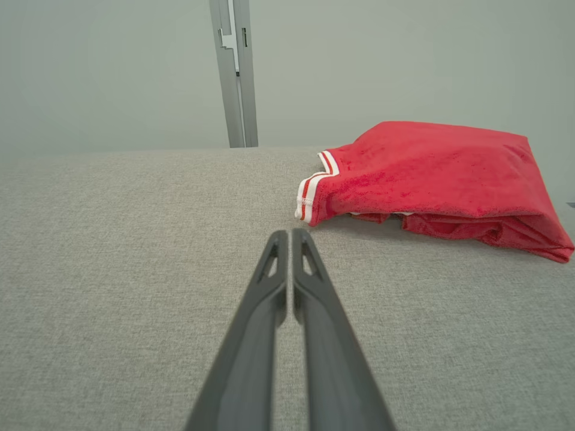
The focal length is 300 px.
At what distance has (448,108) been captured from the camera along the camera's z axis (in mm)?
699

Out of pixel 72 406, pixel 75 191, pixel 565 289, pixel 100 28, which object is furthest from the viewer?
pixel 100 28

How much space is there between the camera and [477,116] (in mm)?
711

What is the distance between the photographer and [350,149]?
346 millimetres

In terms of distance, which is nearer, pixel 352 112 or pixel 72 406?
pixel 72 406

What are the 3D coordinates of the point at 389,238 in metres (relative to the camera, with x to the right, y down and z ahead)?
(0.089, 0.020, 0.263)

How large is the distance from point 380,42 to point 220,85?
358 mm

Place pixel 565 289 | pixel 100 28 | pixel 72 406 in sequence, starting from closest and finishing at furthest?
1. pixel 72 406
2. pixel 565 289
3. pixel 100 28

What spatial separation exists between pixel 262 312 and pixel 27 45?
0.87m

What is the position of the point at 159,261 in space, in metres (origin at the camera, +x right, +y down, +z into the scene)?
(-0.104, 0.038, 0.235)

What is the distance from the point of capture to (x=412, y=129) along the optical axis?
1.008 ft

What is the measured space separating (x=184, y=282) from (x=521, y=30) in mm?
808

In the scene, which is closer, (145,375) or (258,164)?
(145,375)

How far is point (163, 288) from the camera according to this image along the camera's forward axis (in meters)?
0.21

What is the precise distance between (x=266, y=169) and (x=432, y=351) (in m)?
0.26

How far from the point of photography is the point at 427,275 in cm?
23.1

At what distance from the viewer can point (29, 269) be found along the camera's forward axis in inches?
9.00

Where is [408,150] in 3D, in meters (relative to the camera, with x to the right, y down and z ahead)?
(0.108, -0.058, 0.268)

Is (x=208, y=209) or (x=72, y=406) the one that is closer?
(x=72, y=406)

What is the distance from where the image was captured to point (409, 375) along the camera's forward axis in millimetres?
174

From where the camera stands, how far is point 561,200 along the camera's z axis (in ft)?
2.78

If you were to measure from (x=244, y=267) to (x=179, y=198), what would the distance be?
12.7cm

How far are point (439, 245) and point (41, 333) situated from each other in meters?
0.31
